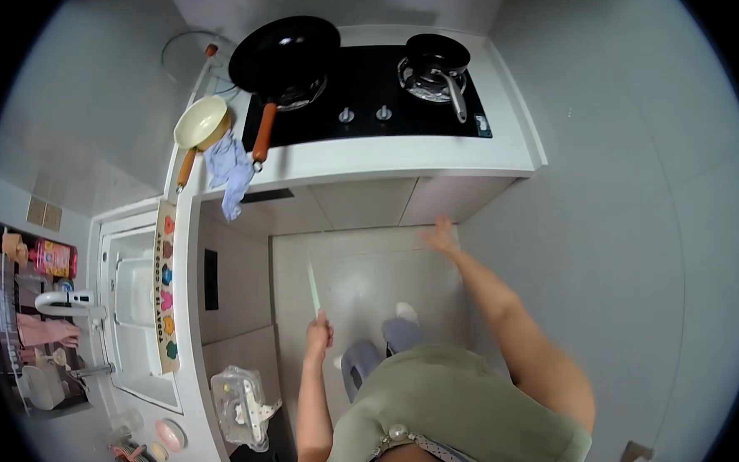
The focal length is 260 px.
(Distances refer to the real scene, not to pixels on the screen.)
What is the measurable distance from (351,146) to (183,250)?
534 millimetres

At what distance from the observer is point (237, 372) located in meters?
0.581

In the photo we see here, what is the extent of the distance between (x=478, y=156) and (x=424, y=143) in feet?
0.508

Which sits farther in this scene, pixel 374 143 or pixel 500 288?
pixel 374 143

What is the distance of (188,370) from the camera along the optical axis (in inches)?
19.21

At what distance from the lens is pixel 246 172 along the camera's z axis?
0.603m

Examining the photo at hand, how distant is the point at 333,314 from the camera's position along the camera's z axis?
1202 millimetres

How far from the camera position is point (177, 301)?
21.00 inches

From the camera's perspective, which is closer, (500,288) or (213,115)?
(500,288)

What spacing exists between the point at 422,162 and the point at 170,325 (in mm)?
808

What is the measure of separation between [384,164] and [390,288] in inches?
30.68

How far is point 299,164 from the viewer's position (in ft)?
2.040

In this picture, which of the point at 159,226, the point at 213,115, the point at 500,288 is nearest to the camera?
the point at 500,288

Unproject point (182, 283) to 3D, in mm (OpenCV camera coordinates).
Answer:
(-498, 133, 543)

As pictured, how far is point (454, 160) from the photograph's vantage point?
2.084 feet

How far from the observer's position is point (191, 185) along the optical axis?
61.4cm

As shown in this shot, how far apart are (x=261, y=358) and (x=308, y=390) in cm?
68.0

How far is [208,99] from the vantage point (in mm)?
603

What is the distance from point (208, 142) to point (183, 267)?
1.149 ft

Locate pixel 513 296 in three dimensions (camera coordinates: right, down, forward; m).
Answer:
(0.257, 0.114, 0.398)

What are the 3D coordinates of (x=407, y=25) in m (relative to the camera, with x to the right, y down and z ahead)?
(0.126, -0.710, 0.669)

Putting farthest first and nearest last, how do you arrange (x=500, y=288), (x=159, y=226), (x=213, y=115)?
(x=213, y=115), (x=159, y=226), (x=500, y=288)

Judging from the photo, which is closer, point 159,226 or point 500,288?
point 500,288
